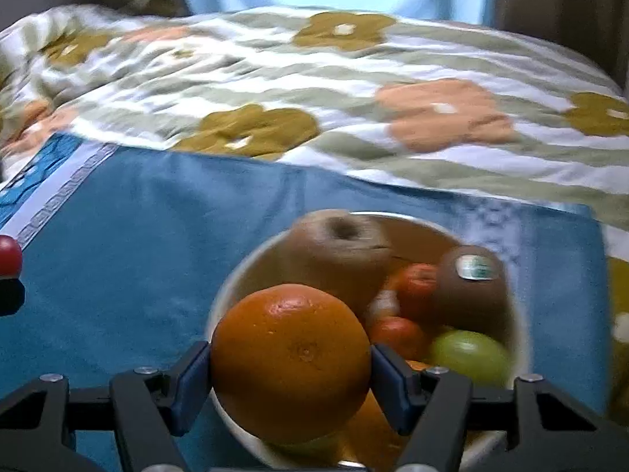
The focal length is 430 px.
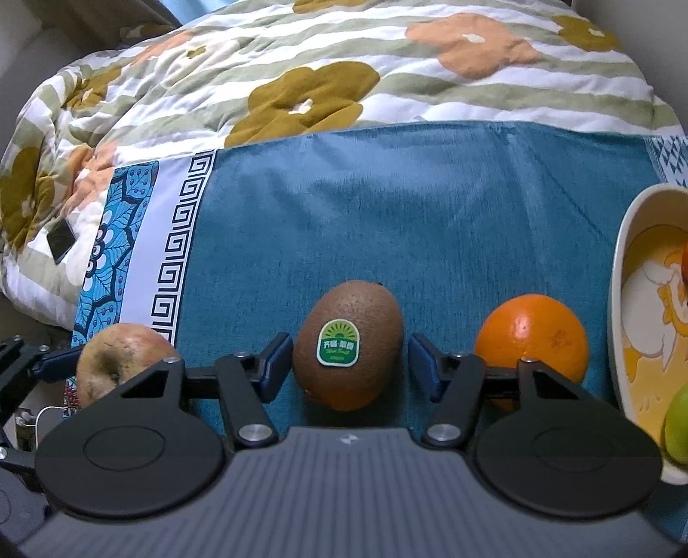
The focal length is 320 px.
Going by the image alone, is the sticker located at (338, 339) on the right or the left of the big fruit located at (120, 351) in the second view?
right
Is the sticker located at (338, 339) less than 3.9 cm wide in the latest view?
yes
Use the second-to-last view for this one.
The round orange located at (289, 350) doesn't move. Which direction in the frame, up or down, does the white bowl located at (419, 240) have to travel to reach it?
down
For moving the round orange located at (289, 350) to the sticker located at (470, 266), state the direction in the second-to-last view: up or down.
up
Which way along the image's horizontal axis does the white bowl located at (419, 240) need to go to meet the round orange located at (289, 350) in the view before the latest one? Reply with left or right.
left
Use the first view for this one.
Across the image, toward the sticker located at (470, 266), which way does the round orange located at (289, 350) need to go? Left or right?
right
